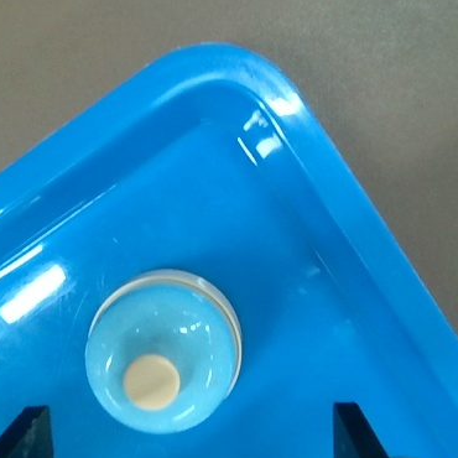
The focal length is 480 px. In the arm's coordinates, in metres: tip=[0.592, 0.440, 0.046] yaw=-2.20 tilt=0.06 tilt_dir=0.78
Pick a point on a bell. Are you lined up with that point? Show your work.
Bell: pixel (162, 358)
Spot straight below the gripper: (194, 402)
Offset right in the picture ≈ -0.009 m
Offset up in the picture ≈ 0.018 m
Picture right, in the arm's axes = (cos(yaw), sin(yaw)) = (cos(-2.20), sin(-2.20)) = (-0.589, -0.808)
Picture up, in the arm's axes = (-sin(yaw), cos(yaw)) = (0.808, -0.589)
Move = offset right * picture right + offset up * picture up = -0.009 * (-0.589, -0.808) + 0.018 * (0.808, -0.589) = (0.020, -0.003) m
Goal = tip + move = (0.592, 0.440) + (0.020, -0.003) = (0.612, 0.437) m
Distance to move = sqrt(0.020^2 + (-0.003)^2) = 0.02022 m
Lined up (within 0.02 m)? 0.02022 >= 0.02, so no
